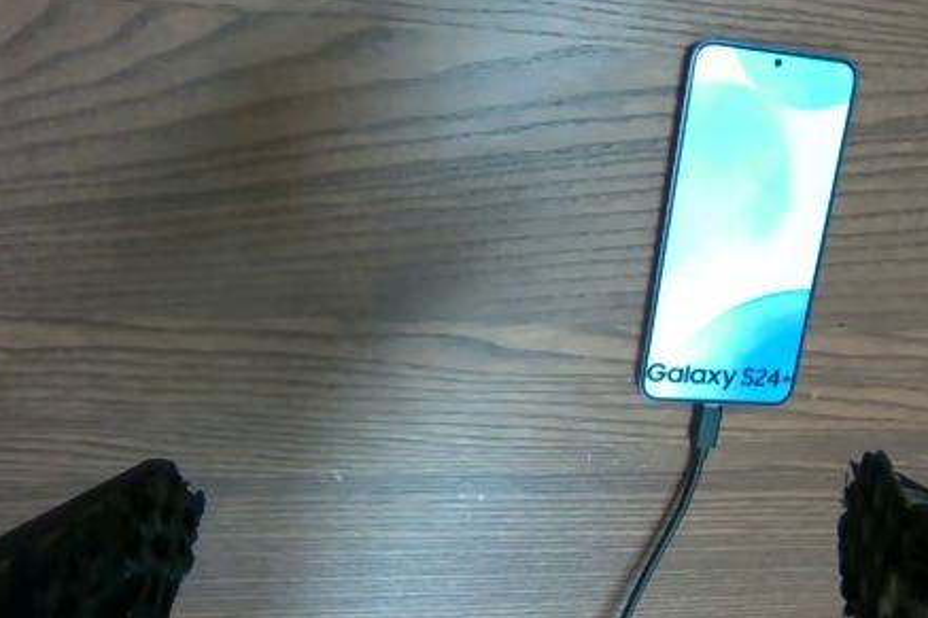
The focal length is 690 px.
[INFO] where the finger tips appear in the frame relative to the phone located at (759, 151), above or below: below
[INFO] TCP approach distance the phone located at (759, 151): 21 cm
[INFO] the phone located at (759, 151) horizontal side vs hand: right
